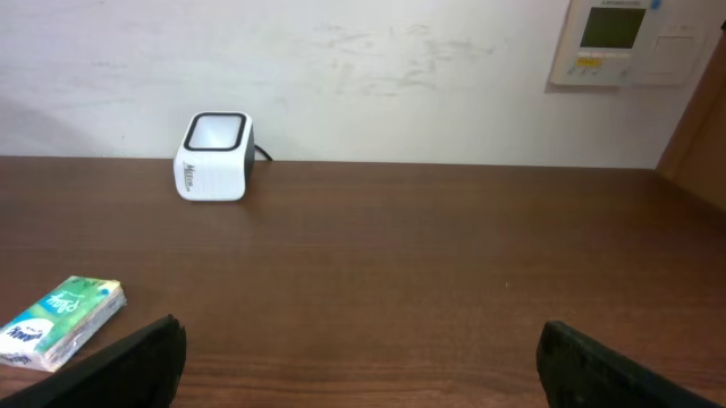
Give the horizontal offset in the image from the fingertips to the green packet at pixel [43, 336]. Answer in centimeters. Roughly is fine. left: 23 centimeters
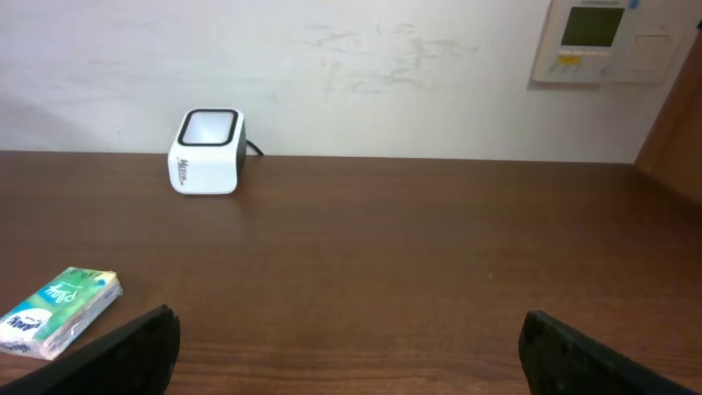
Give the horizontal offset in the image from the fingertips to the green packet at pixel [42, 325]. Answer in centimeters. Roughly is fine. left: 23 centimeters
